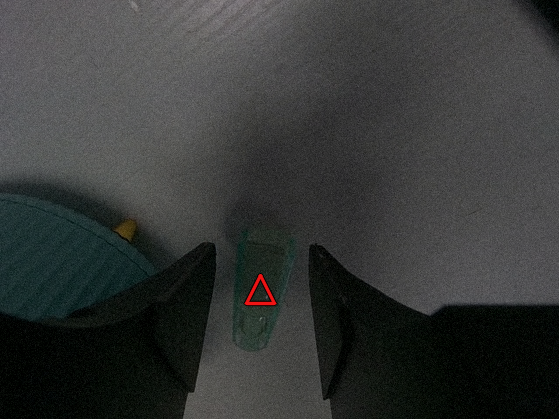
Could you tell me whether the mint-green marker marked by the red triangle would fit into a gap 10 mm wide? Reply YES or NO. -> NO.
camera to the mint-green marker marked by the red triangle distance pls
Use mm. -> 172 mm.
